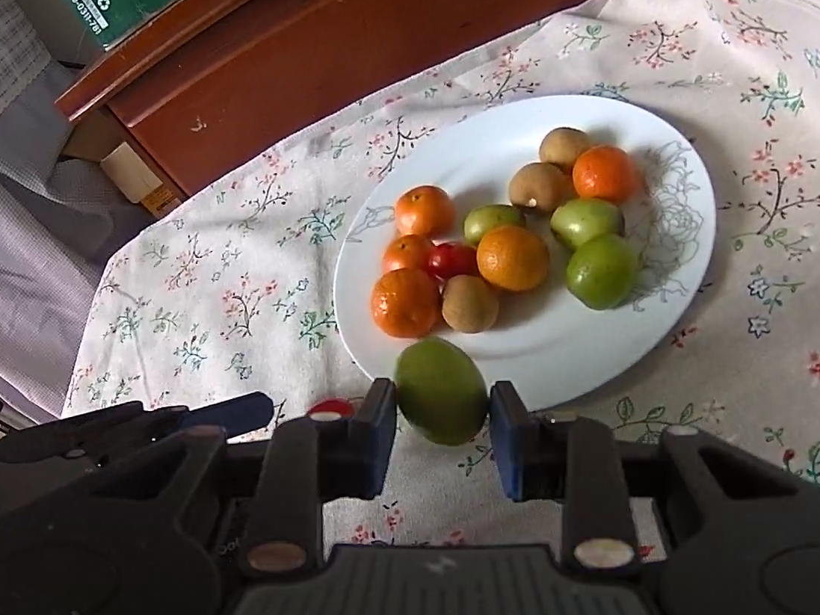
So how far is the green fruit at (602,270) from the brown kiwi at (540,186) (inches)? 2.7 inches
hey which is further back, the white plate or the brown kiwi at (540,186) the brown kiwi
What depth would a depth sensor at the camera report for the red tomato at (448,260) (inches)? 10.3 inches
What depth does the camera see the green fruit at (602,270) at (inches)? 8.7 inches
